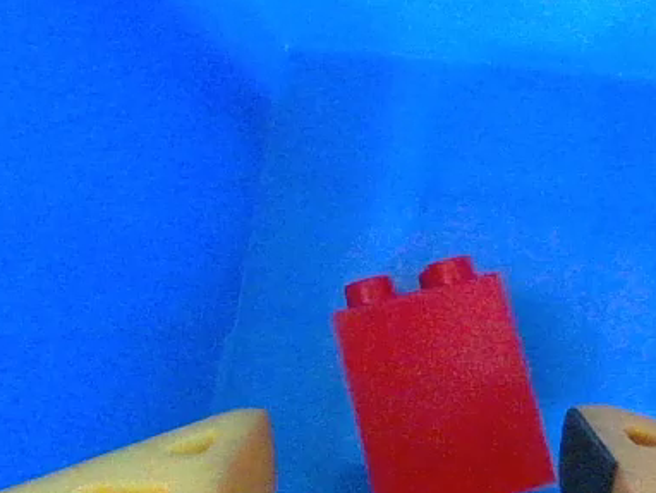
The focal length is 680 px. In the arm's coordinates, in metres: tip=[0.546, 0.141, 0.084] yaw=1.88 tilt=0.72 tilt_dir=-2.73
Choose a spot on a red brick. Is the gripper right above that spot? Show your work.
Red brick: pixel (442, 397)
Where the gripper would land: (433, 427)
Gap right in the picture ~ 0.002 m
Gap up in the picture ~ 0.006 m
Picture right, in the arm's axes = (cos(yaw), sin(yaw)) = (cos(1.88), sin(1.88)) = (-0.304, 0.953)
Picture up, in the arm's axes = (-sin(yaw), cos(yaw)) = (-0.953, -0.304)
Move = gap right * picture right + gap up * picture up = 0.002 * (-0.304, 0.953) + 0.006 * (-0.953, -0.304) = (-0.006, 0.000) m
New position = tip + move = (0.546, 0.141) + (-0.006, 0.000) = (0.540, 0.141) m
Distance to move = sqrt((-0.006)**2 + 0.000**2) = 0.006 m
Lined up (within 0.02 m)? 0.006 < 0.02, so yes
